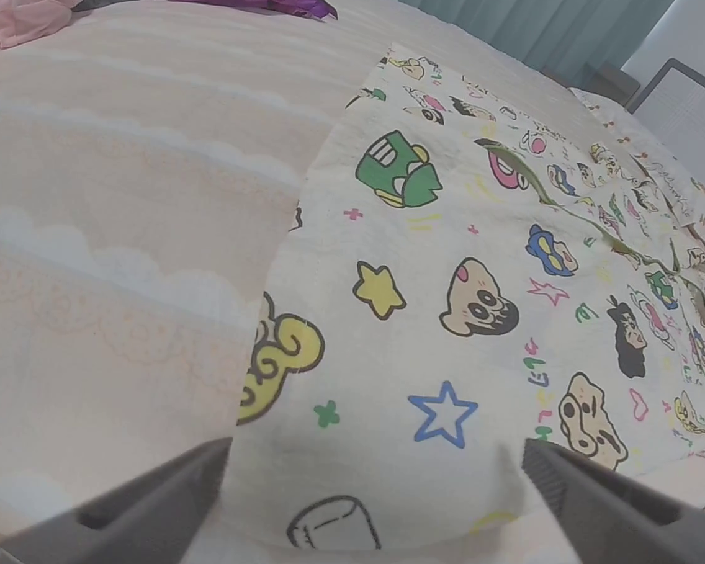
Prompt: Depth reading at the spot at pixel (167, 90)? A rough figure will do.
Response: ~7 in.

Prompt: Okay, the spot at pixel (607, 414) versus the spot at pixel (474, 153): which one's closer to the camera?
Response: The spot at pixel (607, 414).

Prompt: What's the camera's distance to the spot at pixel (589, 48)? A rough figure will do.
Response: ~47 in.

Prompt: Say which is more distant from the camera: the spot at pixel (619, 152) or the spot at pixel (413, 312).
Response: The spot at pixel (619, 152).

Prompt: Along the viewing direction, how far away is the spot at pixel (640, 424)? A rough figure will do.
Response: ~5 in.

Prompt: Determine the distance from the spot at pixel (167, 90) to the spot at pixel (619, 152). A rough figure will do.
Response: ~39 in.

